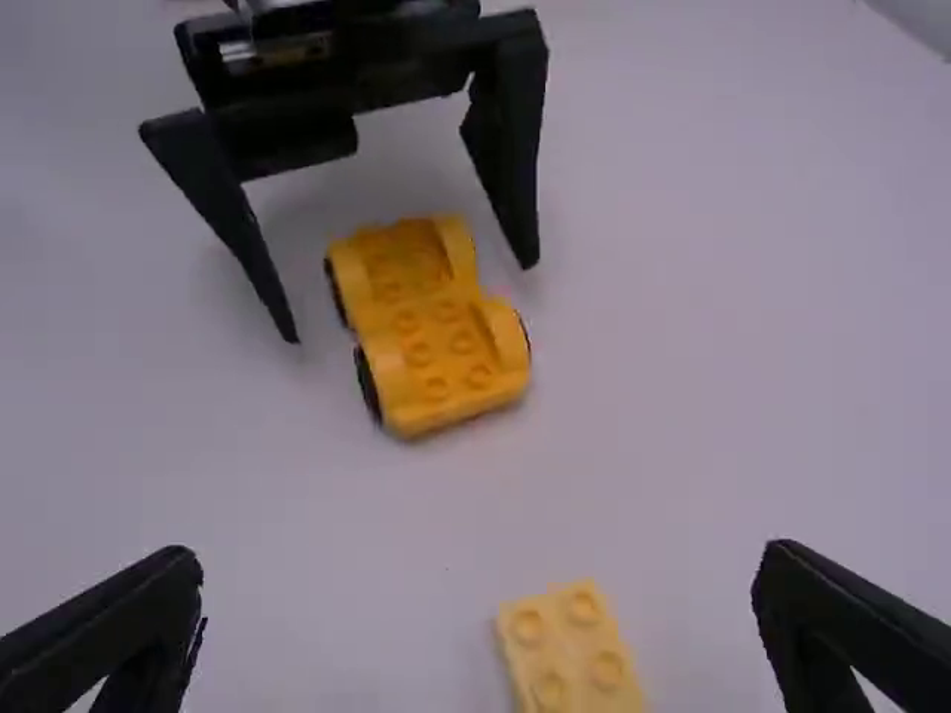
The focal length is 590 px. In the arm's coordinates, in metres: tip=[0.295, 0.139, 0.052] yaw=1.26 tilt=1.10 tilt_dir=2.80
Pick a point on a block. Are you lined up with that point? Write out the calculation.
Block: pixel (569, 660)
Going straight down, the gripper lands at: (465, 677)
Gap right in the image ~ 0.028 m
Gap up in the image ~ 0.002 m
Image right, in the arm's axes = (cos(yaw), sin(yaw)) = (cos(1.26), sin(1.26)) = (0.306, 0.952)
Image up, in the arm's axes = (-sin(yaw), cos(yaw)) = (-0.952, 0.306)
Move = gap right * image right + gap up * image up = 0.028 * (0.306, 0.952) + 0.002 * (-0.952, 0.306) = (0.007, 0.027) m
Goal = tip + move = (0.295, 0.139) + (0.007, 0.027) = (0.302, 0.166) m
Distance to move = sqrt(0.007**2 + 0.027**2) = 0.028 m
Lined up (within 0.02 m)? 0.028 >= 0.02, so no
